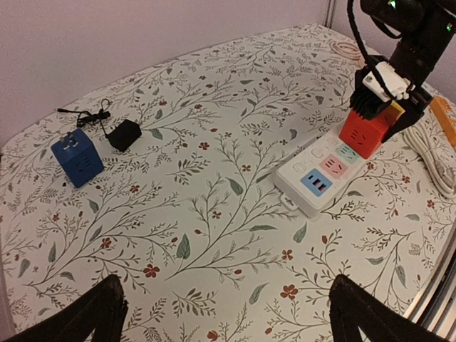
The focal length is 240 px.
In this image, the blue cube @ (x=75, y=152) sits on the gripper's left.
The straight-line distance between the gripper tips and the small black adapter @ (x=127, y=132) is 349 millimetres.
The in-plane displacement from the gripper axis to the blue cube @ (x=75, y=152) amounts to 220 millimetres left and 23 millimetres down.
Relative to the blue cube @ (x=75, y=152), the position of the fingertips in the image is lower.
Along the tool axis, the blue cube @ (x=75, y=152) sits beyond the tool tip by 225 millimetres.
